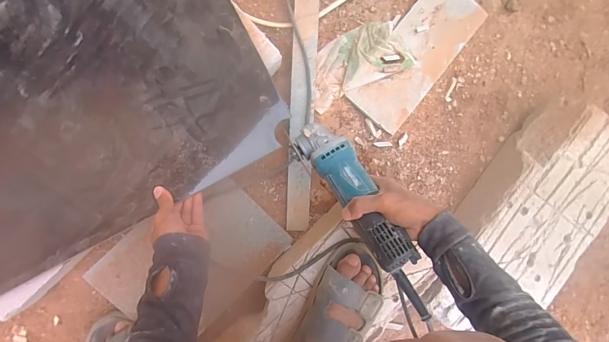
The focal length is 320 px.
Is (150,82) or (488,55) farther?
(488,55)

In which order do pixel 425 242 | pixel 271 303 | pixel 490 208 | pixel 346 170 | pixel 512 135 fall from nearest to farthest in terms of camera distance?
1. pixel 425 242
2. pixel 346 170
3. pixel 271 303
4. pixel 490 208
5. pixel 512 135

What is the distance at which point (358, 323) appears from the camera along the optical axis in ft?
1.574

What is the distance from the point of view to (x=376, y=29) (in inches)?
23.83

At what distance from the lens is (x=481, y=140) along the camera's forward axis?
2.141 ft

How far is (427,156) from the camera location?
640 mm

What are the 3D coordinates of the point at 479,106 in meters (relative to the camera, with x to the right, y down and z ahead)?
(0.352, -0.131, 0.643)

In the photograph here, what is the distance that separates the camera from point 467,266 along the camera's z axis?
0.361 meters

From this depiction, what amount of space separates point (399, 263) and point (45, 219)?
0.510m

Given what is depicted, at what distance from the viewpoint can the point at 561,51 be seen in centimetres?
67.1

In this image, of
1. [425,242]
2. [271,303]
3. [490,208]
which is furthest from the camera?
[490,208]

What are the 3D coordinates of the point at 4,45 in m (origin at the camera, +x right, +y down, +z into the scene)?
(-0.438, -0.184, 0.466)

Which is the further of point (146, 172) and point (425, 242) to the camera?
point (146, 172)

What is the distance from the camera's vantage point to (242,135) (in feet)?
1.621

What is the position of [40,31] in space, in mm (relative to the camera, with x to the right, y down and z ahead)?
(-389, -205, 470)

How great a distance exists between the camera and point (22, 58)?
46.8 cm

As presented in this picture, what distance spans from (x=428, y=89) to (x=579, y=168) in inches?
11.73

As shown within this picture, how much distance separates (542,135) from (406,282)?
418 mm

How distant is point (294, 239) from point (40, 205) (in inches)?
15.87

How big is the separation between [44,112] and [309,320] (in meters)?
0.502

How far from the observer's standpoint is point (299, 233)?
608 millimetres

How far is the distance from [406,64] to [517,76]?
0.816 feet
